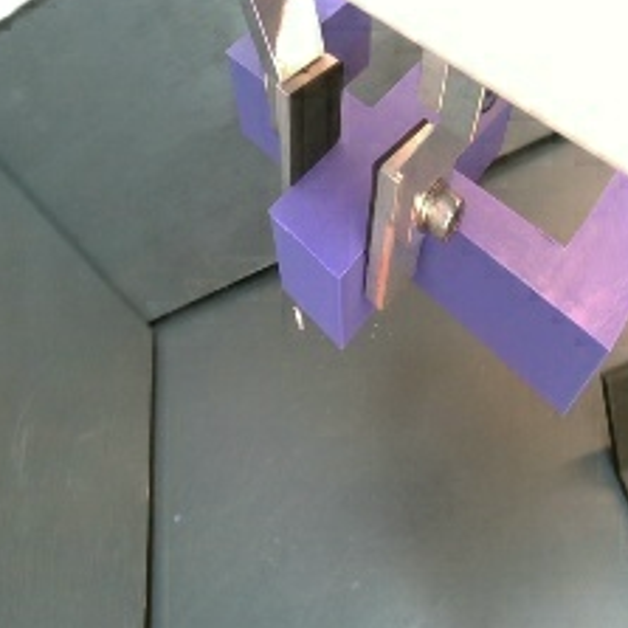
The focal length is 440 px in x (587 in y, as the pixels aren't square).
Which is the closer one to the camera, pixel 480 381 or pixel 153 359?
pixel 480 381

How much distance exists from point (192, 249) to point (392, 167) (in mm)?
259

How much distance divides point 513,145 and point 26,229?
36.5cm

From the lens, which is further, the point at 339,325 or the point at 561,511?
the point at 561,511

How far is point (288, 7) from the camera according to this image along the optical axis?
13.4 cm

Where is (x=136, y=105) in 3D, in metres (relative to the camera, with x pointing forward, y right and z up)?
(0.337, -0.135, 0.119)

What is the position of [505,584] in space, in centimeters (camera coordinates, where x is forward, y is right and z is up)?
(21.9, 9.7, -10.3)

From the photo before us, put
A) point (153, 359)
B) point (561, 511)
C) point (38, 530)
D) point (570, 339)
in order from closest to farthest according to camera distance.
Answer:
point (570, 339) → point (561, 511) → point (38, 530) → point (153, 359)

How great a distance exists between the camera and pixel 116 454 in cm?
29.8

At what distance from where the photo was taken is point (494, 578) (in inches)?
8.71

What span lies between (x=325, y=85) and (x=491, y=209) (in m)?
0.06

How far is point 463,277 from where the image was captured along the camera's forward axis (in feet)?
0.48

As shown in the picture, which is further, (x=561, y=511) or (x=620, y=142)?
(x=561, y=511)

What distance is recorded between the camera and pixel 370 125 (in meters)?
0.16

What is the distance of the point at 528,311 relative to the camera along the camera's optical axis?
0.438 feet

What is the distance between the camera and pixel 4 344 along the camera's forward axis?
292mm

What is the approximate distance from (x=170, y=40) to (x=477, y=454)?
0.985ft

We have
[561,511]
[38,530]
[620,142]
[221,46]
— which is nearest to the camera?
[620,142]

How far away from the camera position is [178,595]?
0.27 meters

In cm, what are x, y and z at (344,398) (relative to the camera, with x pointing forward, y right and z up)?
(28.8, 2.0, -4.1)

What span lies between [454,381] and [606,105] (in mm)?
218

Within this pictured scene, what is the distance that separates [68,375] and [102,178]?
120 mm

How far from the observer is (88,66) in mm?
335
